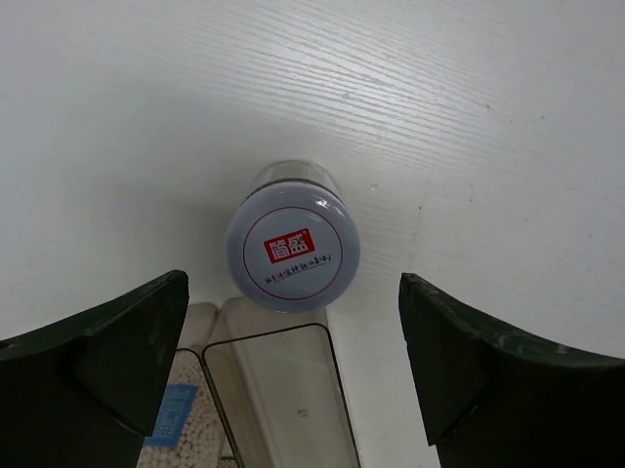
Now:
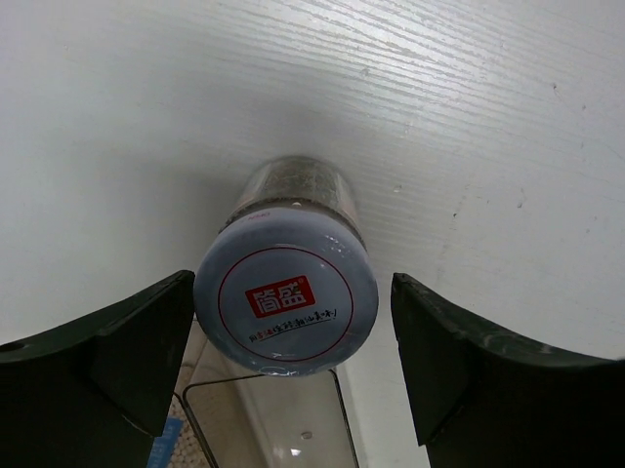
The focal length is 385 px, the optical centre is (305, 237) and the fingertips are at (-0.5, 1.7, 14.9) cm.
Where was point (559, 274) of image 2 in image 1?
[506, 257]
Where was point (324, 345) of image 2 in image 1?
[321, 285]
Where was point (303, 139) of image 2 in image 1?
[297, 149]
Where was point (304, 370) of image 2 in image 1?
[306, 307]
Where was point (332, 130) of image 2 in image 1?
[320, 141]
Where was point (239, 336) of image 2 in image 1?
[258, 279]
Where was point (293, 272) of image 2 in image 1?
[299, 226]
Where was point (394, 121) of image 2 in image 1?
[369, 133]
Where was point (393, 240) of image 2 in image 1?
[372, 230]
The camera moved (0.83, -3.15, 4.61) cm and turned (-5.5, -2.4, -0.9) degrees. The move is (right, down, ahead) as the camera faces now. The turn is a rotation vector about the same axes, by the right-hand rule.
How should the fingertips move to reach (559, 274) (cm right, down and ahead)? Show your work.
Match in image 1: (506, 257)
Lens distortion: small
With the camera's turn undone = (506, 257) rotated by (5.5, 2.4, 0.9) degrees = (527, 223)
Parallax in y = 223 - 274 = -51 px
Pixels from centre = 223 - 237 = -14 px
Depth = (focal length × move down - pixels from centre × move ahead) / parallax = (385 × (-3.15) - (-14) × 4.61) / (-51) = (-1212.75 - (-64.54)) / (-51) = -1148.21 / (-51) = 22.5 cm
Right of the camera ≈ 15.1 cm
Down from the camera ≈ 2.2 cm
Offset = (right, down, depth) - fingertips = (15.1, 2.2, 22.5) - (-0.5, 1.7, 14.9) = (15.6, 0.5, 7.6) cm
Between the fingers? no
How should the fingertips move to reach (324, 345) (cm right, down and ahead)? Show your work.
Match in image 1: (321, 285)
Lens distortion: small
With the camera's turn undone = (321, 285) rotated by (5.5, 2.4, 0.9) degrees = (337, 248)
Parallax in y = 248 - 345 = -97 px
Pixels from centre = 248 - 237 = 11 px
Depth = (focal length × move down - pixels from centre × move ahead) / parallax = (385 × (-3.15) - 11 × 4.61) / (-97) = (-1212.75 - 50.71) / (-97) = -1263.46 / (-97) = 13.0 cm
Right of the camera = (x - centre x) × depth / focal length = (324 - 305) × 13.0 / 385 = 0.6 cm
Down from the camera = (y - centre y) × depth / focal length = (345 - 237) × 13.0 / 385 = 3.6 cm
Offset = (right, down, depth) - fingertips = (0.6, 3.6, 13.0) - (-0.5, 1.7, 14.9) = (1.1, 1.9, -1.9) cm
Between the fingers? maybe
